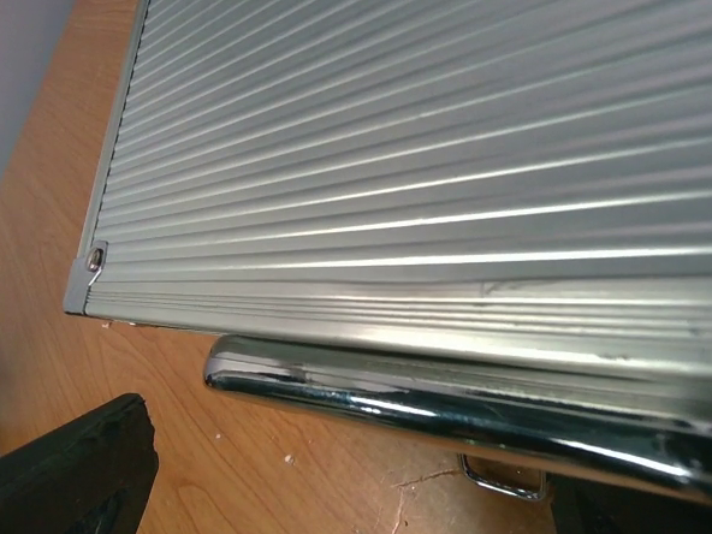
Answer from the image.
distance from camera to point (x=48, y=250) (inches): 13.4
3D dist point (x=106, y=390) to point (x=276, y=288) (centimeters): 20.5
